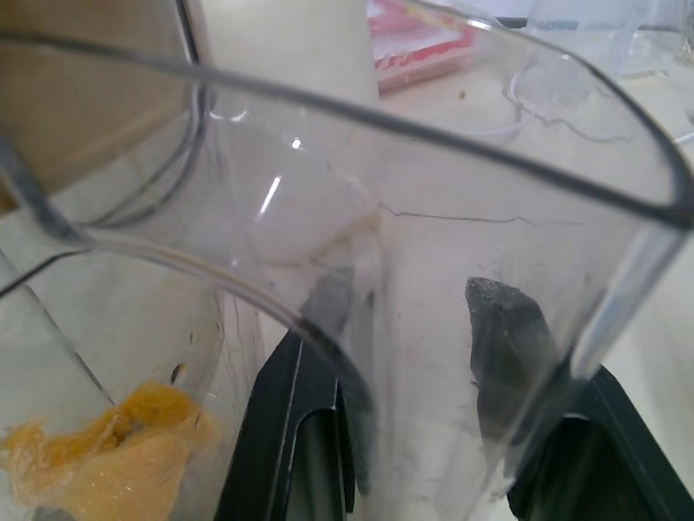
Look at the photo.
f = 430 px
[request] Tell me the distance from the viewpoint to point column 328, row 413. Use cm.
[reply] 6
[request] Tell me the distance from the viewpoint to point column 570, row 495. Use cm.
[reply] 7
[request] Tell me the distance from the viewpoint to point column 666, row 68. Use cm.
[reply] 39
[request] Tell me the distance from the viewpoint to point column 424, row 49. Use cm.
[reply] 36
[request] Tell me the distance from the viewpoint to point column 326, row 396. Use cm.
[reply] 6
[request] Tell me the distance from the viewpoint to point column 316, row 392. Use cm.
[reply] 6
